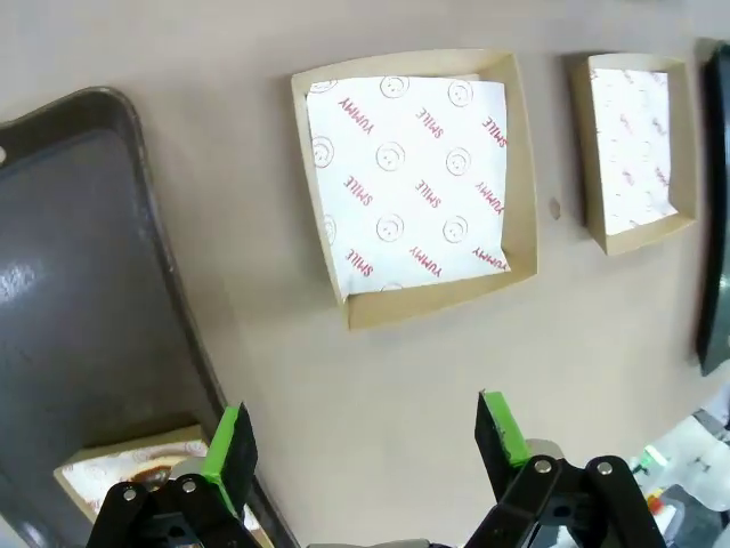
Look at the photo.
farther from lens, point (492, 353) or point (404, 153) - Point (492, 353)
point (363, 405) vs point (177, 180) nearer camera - Point (177, 180)
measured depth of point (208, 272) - 9.3 inches
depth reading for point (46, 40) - 6.6 inches
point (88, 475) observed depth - 8.9 inches
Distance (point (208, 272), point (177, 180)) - 2.3 inches
